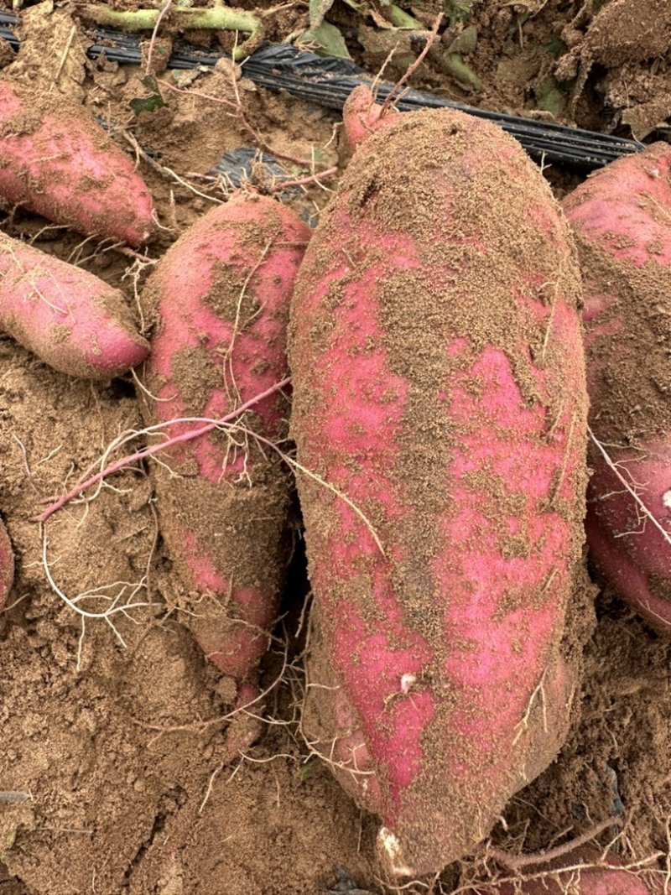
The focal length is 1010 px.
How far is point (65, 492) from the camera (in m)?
0.381
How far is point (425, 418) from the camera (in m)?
0.320
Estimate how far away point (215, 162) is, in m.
0.461
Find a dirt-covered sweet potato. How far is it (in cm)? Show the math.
Location: (439, 481)
Opposite edges: (434, 867), (444, 110)
Apparent size = √((444 - 434)² + (867 - 110)²) = 757 px
Physical size ≈ 24.5 cm
Depth = focal length × physical size / apparent size = 1010 × 24.5 / 757 = 32.7 cm
